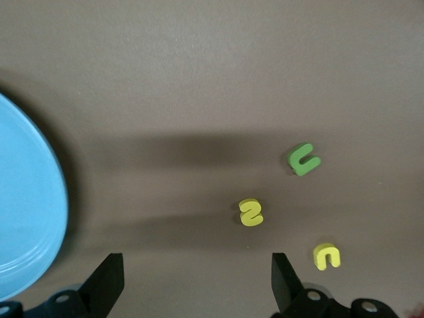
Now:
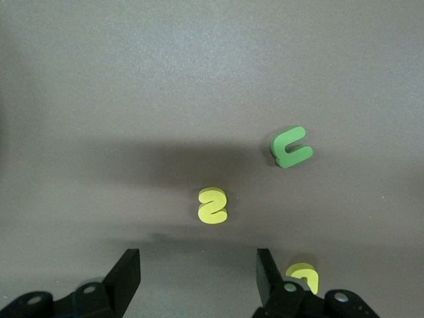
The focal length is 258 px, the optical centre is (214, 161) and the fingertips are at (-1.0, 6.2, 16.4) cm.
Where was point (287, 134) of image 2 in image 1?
[300, 150]
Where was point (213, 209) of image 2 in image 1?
[252, 215]
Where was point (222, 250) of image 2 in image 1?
[263, 244]
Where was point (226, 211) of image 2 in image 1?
[262, 214]
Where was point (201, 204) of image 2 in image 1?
[242, 212]
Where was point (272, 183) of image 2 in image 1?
[293, 187]
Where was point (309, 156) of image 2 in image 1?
[317, 164]
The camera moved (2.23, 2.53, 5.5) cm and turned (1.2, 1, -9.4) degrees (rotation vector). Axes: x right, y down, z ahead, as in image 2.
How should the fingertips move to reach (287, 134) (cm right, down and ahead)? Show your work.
Match in image 1: (300, 150)
Lens distortion: small
Corrected for the turn = (300, 150) rotated by (-1.2, -1, 9.4) degrees = (295, 169)
Shift in y = 169 - 134 = 35 px
Pixels from centre = 169 - 161 = 8 px
Depth = (focal length * move down - pixels from centre * move ahead) / shift = (258 * 2.53 - 8 * 5.5) / 35 = (652.74 - 44) / 35 = 608.74 / 35 = 17.4 cm
Right of the camera = (x - centre x) * depth / focal length = (287 - 214) * 17.4 / 258 = 4.9 cm
Down from the camera = (y - centre y) * depth / focal length = (134 - 161) * 17.4 / 258 = -1.8 cm
Offset = (right, down, depth) - fingertips = (4.9, -1.8, 17.4) - (-1.0, 6.2, 16.4) = (5.9, -8.0, 1.0) cm
Between the fingers? no
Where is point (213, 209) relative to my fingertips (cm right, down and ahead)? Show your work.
Match in image 1: (252, 215)
Lens distortion: small
Corrected for the turn = (252, 215) rotated by (-1.2, -1, 9.4) degrees = (238, 226)
Shift in x = 238 - 213 = 25 px
Pixels from centre = 238 - 214 = 24 px
Depth = (focal length * move right - pixels from centre * move ahead) / shift = (258 * 2.23 - 24 * 5.5) / 25 = (575.34 - 132) / 25 = 443.34 / 25 = 17.7 cm
Right of the camera = (x - centre x) * depth / focal length = (213 - 214) * 17.7 / 258 = -0.1 cm
Down from the camera = (y - centre y) * depth / focal length = (209 - 161) * 17.7 / 258 = 3.3 cm
Offset = (right, down, depth) - fingertips = (-0.1, 3.3, 17.7) - (-1.0, 6.2, 16.4) = (0.9, -2.9, 1.3) cm
Between the fingers? no
